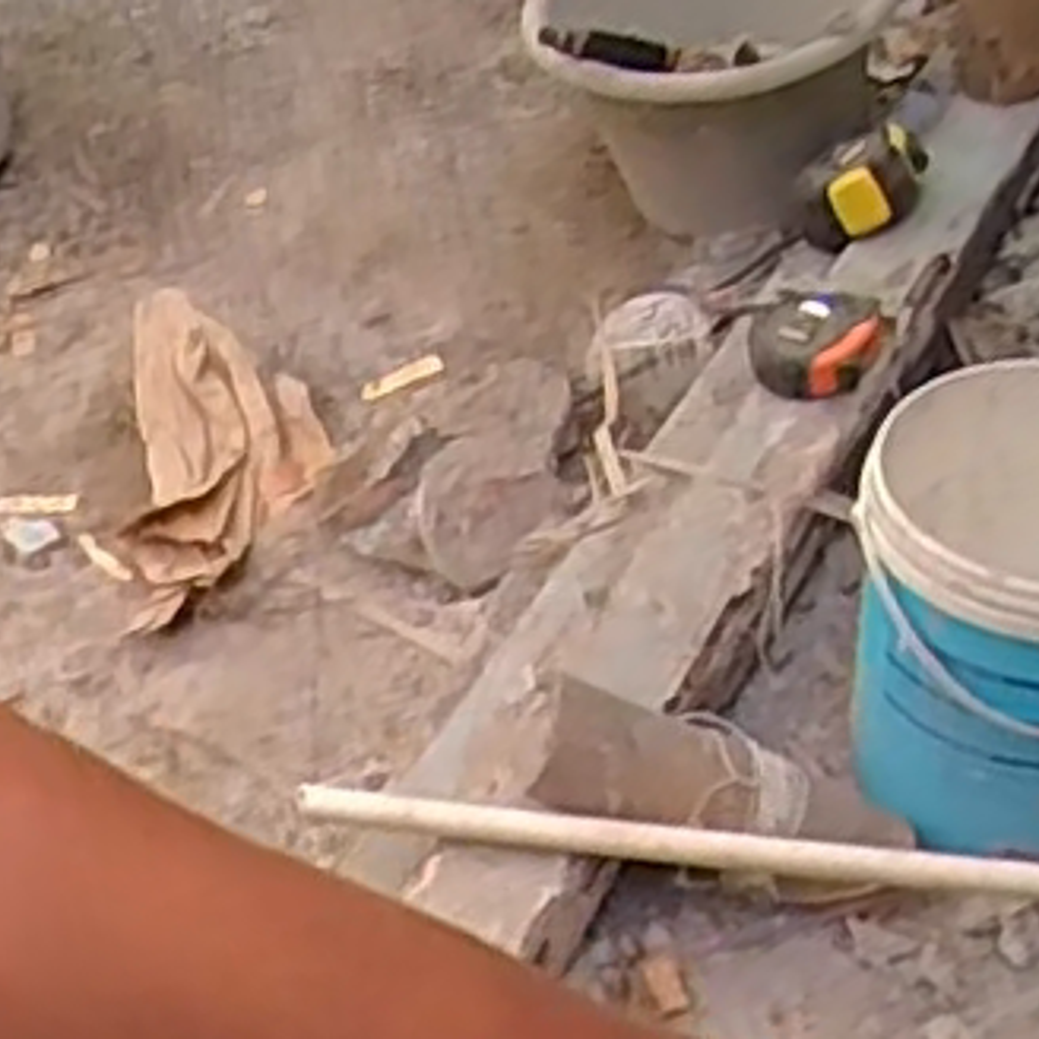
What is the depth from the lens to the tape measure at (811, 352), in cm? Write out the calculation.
Opposite edges: (747, 332), (889, 332)
True size parallel to the image plane ≈ 8.2 cm
Size in pixels = 889 − 747 = 142 px
Focal length ≈ 1790 px
Depth = focal length × true size ÷ size in pixels = 1790 × 8.2 ÷ 142 = 103.4 cm
